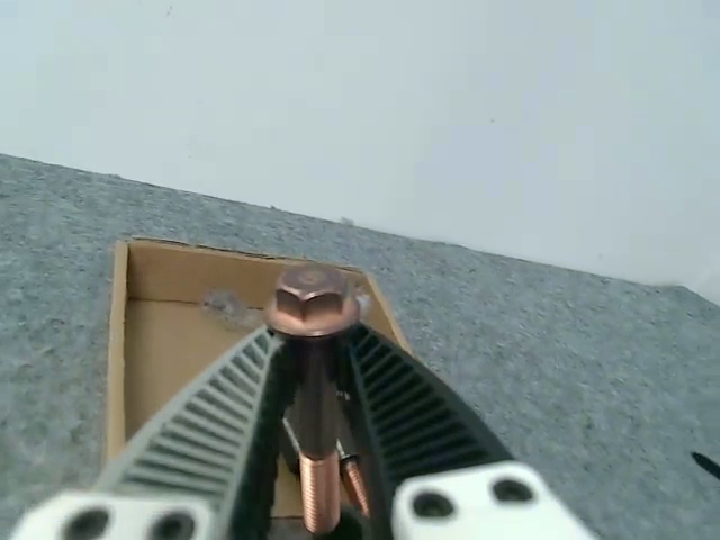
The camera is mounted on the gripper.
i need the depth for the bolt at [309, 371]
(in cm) 11.5 cm
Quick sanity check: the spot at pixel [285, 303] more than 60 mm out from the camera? yes
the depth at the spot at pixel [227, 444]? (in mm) 88 mm
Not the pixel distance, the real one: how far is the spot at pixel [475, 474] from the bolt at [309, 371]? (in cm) 4.9 cm
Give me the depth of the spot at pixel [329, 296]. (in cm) 11.2 cm
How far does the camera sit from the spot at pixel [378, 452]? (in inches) 3.4 in
